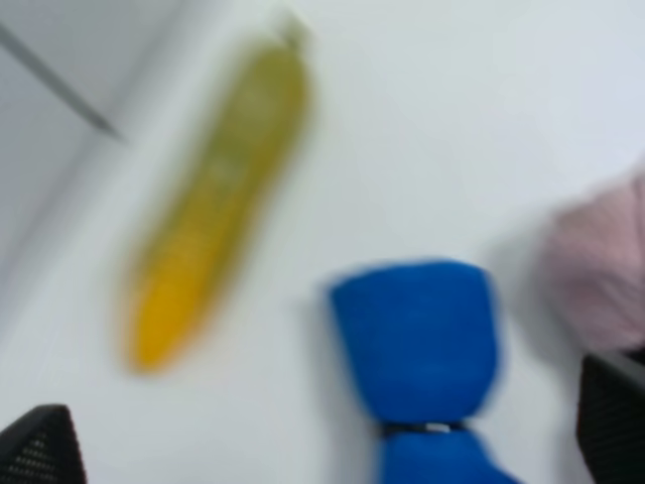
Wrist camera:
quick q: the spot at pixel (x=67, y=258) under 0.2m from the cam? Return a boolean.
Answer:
false
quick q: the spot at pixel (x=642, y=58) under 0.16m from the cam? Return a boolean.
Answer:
false
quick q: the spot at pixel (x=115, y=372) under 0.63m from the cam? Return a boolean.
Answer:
true
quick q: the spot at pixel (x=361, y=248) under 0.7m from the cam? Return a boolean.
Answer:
true
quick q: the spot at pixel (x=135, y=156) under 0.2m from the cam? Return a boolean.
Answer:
false
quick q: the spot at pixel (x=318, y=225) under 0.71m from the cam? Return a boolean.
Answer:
true
